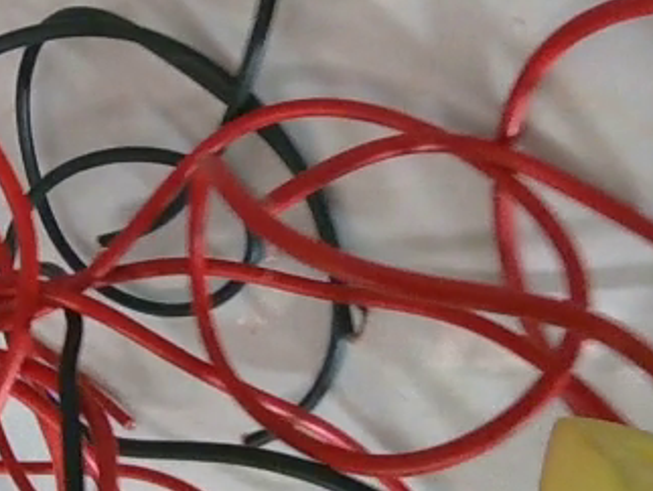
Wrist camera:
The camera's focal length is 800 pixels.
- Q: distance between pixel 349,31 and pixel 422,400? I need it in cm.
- 7.0 centimeters
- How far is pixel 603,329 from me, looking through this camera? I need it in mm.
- 118 millimeters
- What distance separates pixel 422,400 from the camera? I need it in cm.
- 15.6 centimeters
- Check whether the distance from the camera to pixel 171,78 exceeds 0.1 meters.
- yes
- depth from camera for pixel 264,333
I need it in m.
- 0.170 meters
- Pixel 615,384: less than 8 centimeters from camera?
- no
